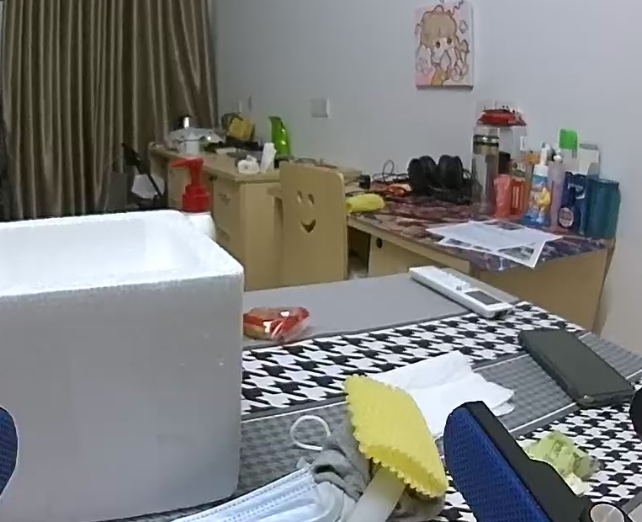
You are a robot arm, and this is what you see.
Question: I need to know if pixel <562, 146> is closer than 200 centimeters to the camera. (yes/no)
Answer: yes

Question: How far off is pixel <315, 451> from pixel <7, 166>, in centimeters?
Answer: ~376.2 centimeters

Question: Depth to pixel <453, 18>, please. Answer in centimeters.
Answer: ~160.0 centimeters

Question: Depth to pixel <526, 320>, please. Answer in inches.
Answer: ~26.0 inches

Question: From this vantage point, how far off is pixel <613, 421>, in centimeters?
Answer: ~41.9 centimeters

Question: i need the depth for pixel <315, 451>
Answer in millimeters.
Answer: ~379 millimeters

